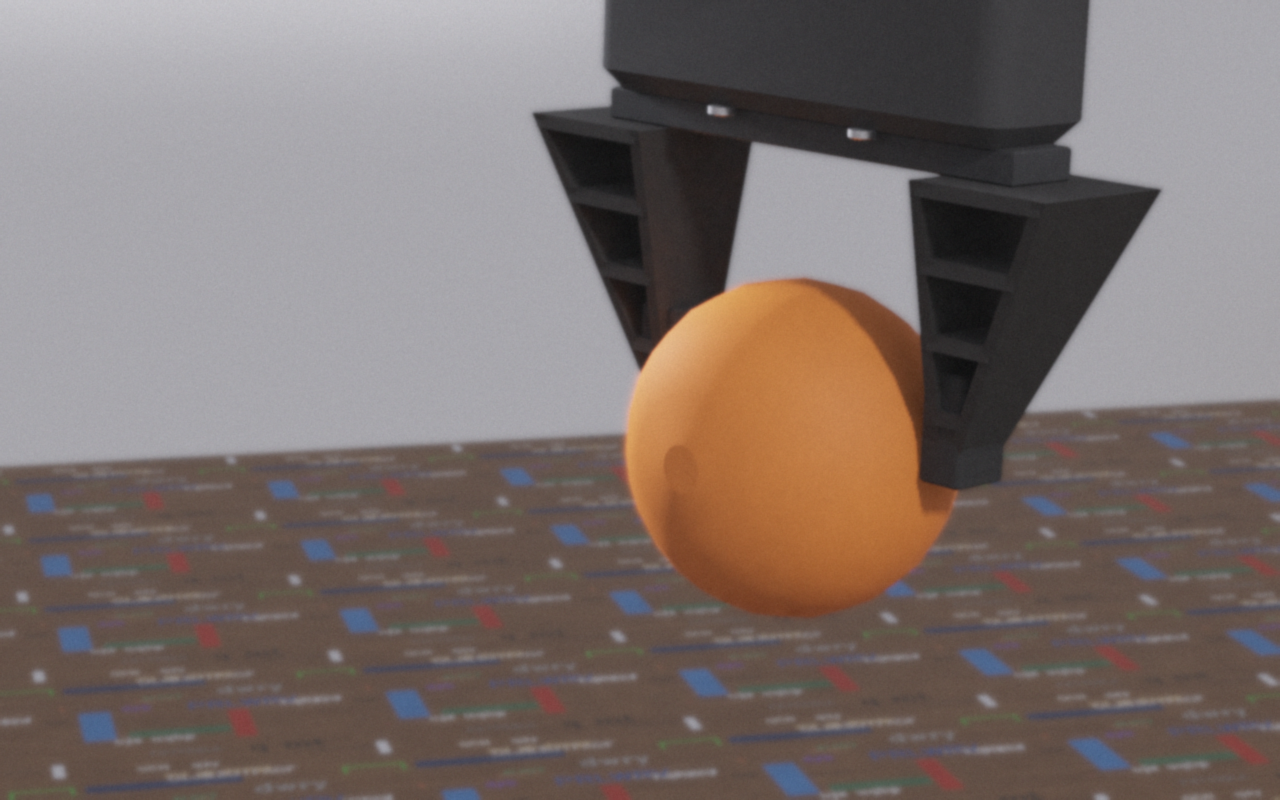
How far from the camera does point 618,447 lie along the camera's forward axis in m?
4.866

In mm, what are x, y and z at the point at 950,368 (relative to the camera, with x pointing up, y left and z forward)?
(5, -53, 524)

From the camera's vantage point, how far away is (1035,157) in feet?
1.668

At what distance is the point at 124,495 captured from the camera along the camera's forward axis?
4.549 m

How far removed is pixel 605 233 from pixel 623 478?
13.408 ft

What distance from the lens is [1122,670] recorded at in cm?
371.3

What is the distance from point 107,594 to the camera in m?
4.025

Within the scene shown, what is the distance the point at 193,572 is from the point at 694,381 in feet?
12.000

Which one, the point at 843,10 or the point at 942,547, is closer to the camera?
the point at 843,10

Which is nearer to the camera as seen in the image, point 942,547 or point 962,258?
point 962,258

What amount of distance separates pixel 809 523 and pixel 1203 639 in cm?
339.5

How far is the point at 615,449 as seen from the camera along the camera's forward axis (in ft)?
15.920

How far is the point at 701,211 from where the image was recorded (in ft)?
1.879

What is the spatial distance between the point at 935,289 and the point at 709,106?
0.059 meters

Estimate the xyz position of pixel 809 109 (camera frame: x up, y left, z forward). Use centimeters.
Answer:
(5.0, -2.9, 53.2)

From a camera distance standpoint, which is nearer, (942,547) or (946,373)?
(946,373)

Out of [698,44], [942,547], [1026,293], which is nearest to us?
[1026,293]

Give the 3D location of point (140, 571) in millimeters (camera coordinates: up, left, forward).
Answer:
(-231, 672, 4136)

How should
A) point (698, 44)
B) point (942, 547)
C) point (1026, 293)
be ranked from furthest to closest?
point (942, 547) > point (698, 44) > point (1026, 293)

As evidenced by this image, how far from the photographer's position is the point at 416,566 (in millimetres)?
4166

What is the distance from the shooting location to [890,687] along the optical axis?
3.643m

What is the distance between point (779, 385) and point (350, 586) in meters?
3.573

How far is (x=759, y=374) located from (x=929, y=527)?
4.2cm
